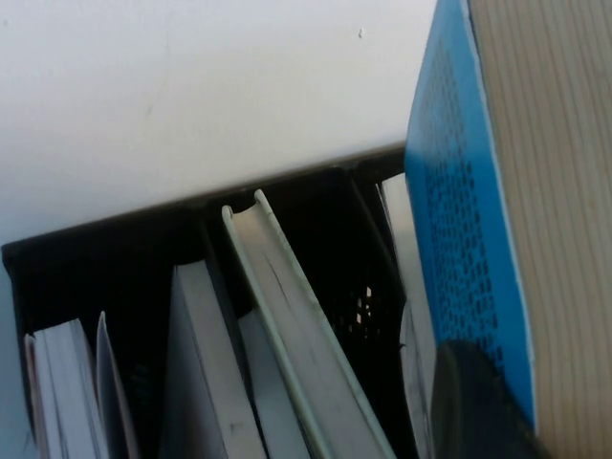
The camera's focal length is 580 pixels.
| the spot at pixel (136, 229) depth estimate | 11.8in. |
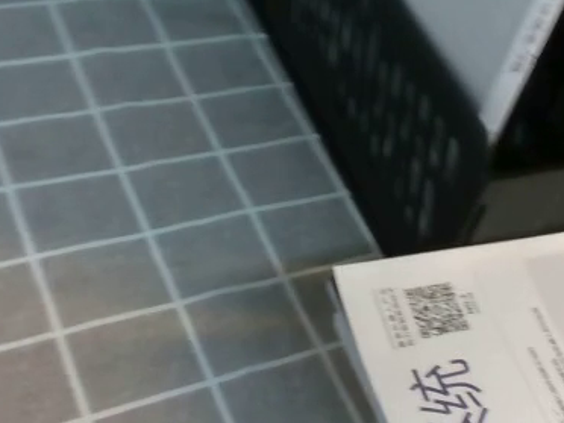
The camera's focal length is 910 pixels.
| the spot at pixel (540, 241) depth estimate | 15.1in. |
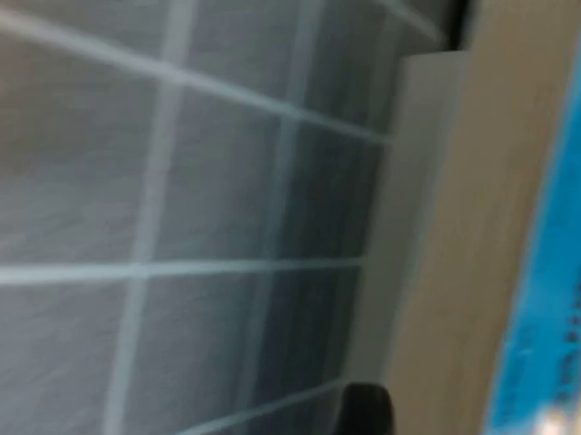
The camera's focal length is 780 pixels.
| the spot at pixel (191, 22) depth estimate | 7.0in. |
